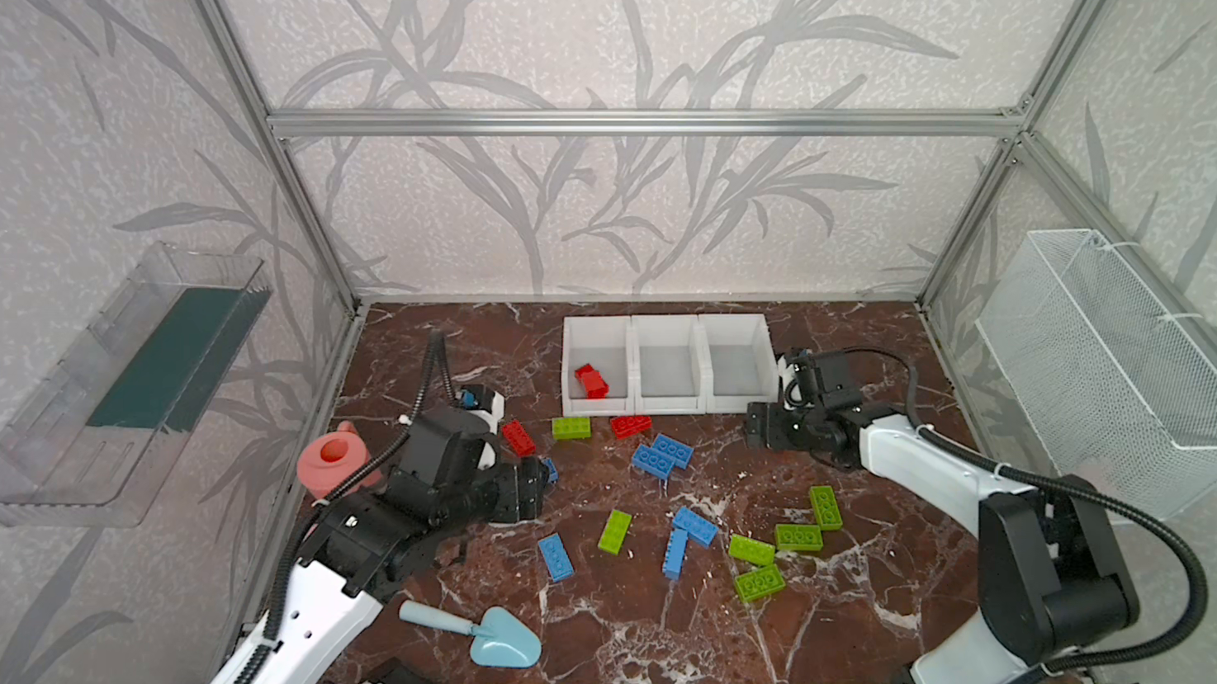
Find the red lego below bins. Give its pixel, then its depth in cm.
(627, 427), 102.1 cm
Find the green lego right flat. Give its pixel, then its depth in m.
(788, 535), 0.896 m
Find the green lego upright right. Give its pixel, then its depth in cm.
(829, 518), 91.6 cm
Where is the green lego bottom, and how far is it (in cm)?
(750, 587), 85.3 cm
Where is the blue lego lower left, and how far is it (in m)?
(553, 552), 0.898 m
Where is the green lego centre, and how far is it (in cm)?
(611, 540), 90.8 cm
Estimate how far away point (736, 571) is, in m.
0.883
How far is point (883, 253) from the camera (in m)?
1.200
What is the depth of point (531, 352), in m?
1.149
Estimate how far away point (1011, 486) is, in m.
0.505
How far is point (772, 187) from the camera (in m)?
1.083
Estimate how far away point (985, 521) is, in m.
0.483
